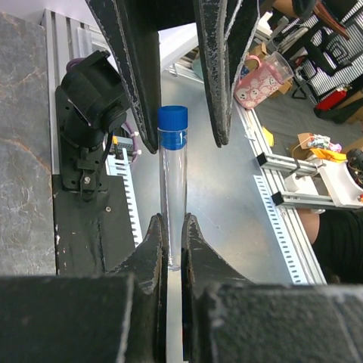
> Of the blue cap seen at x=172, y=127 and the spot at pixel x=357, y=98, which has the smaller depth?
blue cap seen at x=172, y=127
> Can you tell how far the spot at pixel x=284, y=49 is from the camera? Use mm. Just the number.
3852
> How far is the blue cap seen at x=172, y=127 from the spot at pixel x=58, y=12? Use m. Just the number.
0.638
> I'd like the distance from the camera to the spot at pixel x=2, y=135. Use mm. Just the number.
412
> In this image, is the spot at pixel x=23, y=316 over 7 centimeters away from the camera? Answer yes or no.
No.
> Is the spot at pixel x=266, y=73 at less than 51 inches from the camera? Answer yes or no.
Yes.
